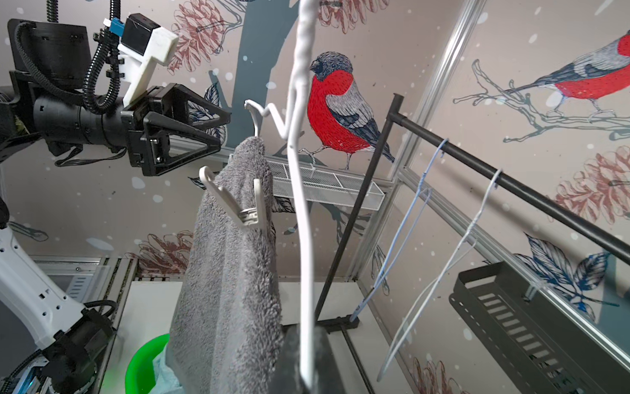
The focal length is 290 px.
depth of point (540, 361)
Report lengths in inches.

19.5

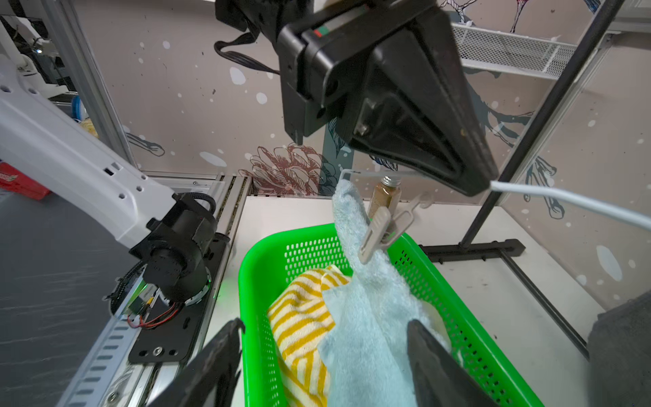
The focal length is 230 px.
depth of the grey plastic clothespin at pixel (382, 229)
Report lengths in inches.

7.3

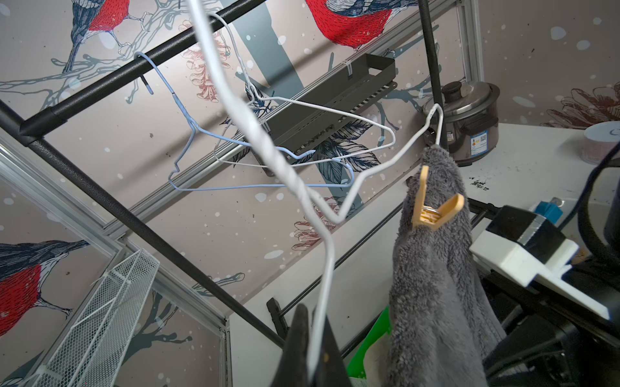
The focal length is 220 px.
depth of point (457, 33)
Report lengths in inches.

29.0

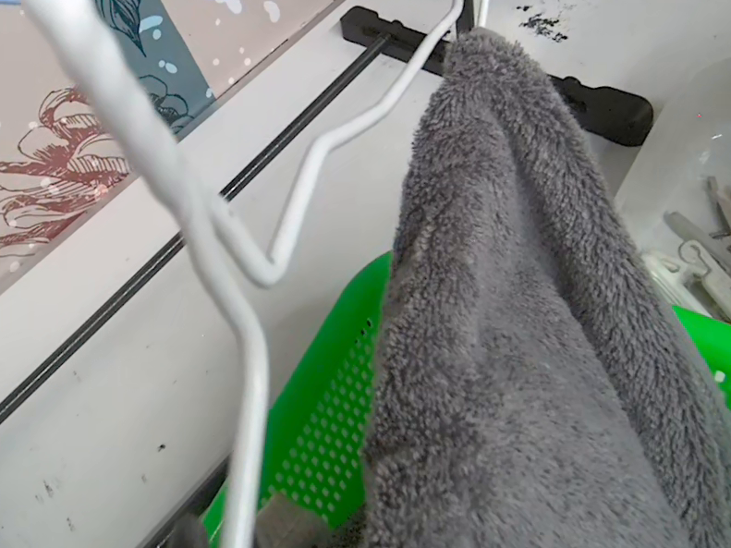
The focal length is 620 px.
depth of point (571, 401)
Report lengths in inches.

7.8

